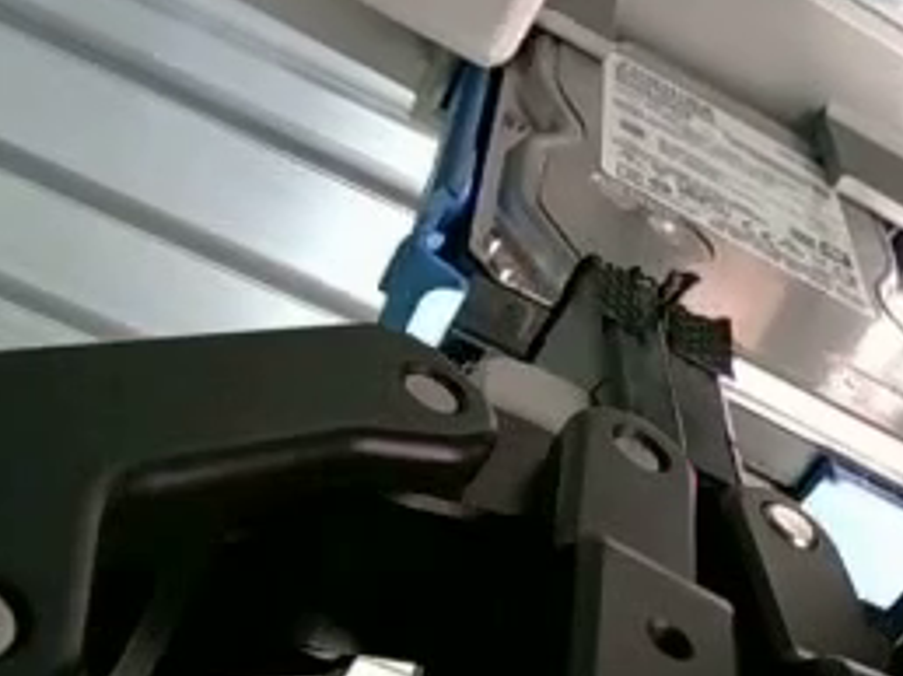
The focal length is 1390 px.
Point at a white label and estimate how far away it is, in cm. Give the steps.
Position in the image: (691, 159)
Opposite edges: (606, 112), (852, 246)
Apparent span = √((852 - 606)² + (246 - 112)²) = 280 px
Actual span ≈ 6.0 cm
Depth = focal length · actual span / apparent span = 1390 · 6.0 / 280 = 29.8 cm
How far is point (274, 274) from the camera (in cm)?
38.6
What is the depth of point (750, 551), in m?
0.122
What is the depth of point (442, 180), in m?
0.242
